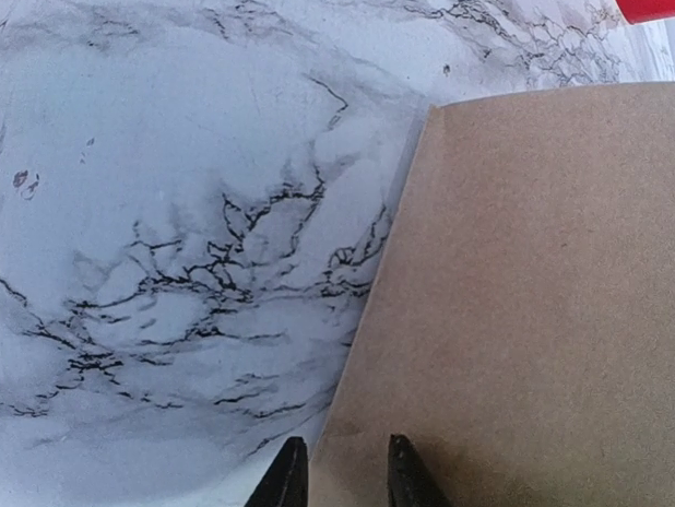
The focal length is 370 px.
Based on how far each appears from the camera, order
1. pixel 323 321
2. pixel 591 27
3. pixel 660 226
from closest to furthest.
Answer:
pixel 660 226 < pixel 323 321 < pixel 591 27

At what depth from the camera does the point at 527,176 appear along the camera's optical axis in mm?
87

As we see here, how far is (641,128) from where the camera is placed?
0.06 metres

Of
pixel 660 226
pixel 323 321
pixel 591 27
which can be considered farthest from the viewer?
pixel 591 27

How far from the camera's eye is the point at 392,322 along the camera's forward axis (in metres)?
0.11

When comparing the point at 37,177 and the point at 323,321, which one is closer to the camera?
the point at 37,177

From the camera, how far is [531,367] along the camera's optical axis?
0.07m

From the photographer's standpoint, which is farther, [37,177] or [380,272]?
[380,272]

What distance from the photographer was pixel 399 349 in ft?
0.34

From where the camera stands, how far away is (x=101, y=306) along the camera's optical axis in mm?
81

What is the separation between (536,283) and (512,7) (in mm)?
160

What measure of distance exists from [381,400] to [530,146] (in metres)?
0.08

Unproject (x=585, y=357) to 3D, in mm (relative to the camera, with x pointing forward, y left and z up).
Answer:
(62, -51, -21)

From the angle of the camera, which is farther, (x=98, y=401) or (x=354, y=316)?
(x=354, y=316)

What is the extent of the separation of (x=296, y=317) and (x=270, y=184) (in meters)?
0.04

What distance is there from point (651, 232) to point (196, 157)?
0.11 m

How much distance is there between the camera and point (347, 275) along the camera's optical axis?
116 millimetres

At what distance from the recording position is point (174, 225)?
0.290 ft

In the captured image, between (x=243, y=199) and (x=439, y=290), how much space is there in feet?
0.19

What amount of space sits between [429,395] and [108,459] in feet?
0.31

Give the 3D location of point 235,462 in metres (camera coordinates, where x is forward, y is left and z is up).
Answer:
(0.103, 0.033, -0.067)

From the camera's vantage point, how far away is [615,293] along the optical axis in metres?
0.06

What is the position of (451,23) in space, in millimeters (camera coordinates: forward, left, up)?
(128, -47, 95)
